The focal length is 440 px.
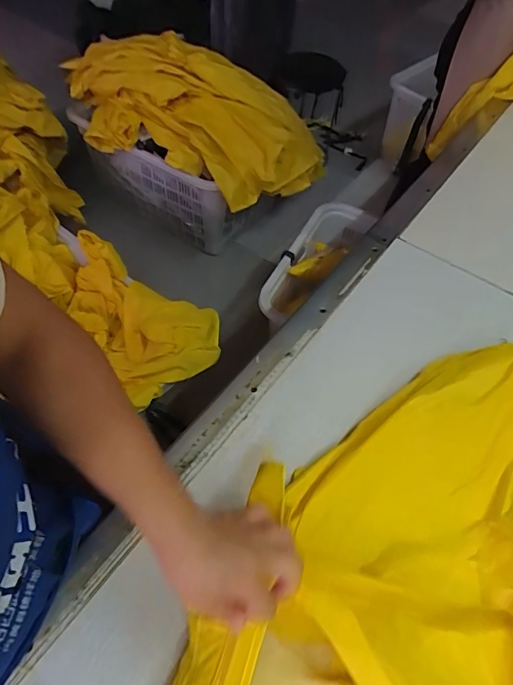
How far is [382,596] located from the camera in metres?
0.447

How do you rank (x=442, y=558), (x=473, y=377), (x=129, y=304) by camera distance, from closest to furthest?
(x=442, y=558) < (x=473, y=377) < (x=129, y=304)

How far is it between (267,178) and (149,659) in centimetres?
142.1

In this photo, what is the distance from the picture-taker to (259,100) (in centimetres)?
150.5

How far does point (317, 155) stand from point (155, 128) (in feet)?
1.953

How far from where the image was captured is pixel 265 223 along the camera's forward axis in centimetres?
208.6

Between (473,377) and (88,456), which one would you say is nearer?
(88,456)

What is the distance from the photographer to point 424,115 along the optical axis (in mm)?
2143

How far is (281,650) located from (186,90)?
1590mm

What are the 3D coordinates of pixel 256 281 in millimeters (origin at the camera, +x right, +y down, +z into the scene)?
(0, -257, 1858)

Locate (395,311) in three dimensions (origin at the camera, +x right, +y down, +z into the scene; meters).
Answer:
(0.240, -0.053, 0.765)

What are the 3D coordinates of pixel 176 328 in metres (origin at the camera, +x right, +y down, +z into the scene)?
(-0.209, -0.037, 1.157)

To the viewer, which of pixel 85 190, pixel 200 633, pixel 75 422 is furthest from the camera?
pixel 85 190

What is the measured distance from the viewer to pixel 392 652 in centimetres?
42.0

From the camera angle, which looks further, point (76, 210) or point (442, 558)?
point (76, 210)

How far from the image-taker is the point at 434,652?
0.421 meters

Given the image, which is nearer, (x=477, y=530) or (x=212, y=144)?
(x=477, y=530)

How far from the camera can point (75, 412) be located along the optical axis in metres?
0.357

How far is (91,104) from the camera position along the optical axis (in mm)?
1667

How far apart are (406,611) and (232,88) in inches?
61.47

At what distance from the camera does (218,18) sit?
193.8 cm

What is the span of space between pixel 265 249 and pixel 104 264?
0.908 m

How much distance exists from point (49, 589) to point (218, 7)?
2239mm
